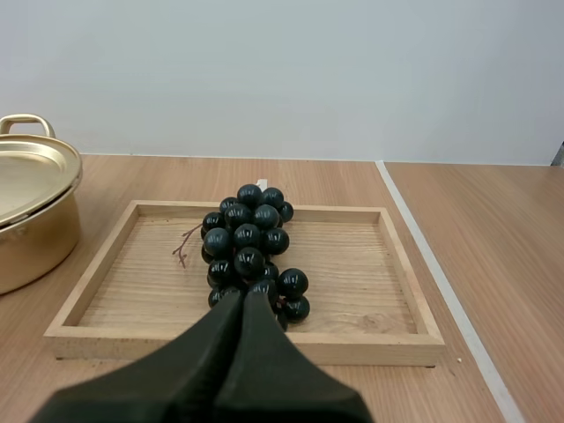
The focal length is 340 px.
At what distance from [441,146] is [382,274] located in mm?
273

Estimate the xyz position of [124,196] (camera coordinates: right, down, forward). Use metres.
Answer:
(-0.185, -0.021, 0.396)

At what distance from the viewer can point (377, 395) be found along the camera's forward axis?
0.712 ft

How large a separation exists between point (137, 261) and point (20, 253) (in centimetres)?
8.4

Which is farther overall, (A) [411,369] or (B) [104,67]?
(B) [104,67]

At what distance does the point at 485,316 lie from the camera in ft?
0.890

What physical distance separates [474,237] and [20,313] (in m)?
0.416

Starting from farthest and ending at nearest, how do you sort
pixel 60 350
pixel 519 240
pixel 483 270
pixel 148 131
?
1. pixel 148 131
2. pixel 519 240
3. pixel 483 270
4. pixel 60 350

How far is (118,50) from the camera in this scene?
401 mm

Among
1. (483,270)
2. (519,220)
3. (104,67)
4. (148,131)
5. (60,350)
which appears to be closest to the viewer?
(60,350)

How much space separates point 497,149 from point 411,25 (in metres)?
0.222

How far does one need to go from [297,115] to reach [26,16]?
0.326 metres

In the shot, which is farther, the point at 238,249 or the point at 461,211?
the point at 461,211

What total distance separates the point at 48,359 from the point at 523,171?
1.927 feet

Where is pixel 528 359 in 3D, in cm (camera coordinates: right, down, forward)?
(17.4, 10.4, 24.1)

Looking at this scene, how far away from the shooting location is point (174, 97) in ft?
1.429

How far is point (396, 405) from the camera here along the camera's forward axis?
0.212m

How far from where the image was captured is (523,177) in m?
0.467

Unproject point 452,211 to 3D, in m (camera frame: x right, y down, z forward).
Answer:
(0.194, -0.003, 0.392)

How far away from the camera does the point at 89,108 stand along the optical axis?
443 millimetres

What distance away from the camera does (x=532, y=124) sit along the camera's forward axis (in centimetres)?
46.2

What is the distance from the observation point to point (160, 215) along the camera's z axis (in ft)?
1.143

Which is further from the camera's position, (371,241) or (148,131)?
(148,131)
